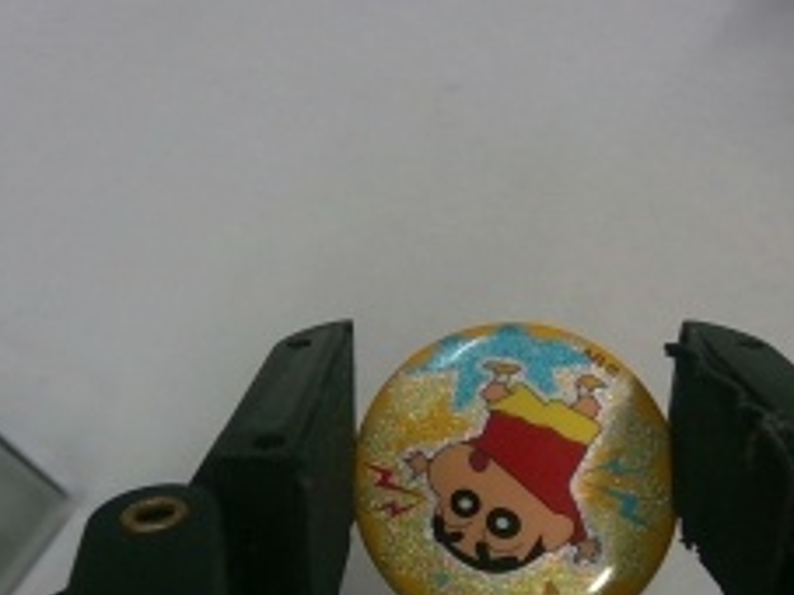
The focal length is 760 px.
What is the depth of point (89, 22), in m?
0.244
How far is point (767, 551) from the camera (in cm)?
7.2
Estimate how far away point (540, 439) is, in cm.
9.0
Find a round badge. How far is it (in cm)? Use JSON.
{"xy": [512, 442], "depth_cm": 9.0}
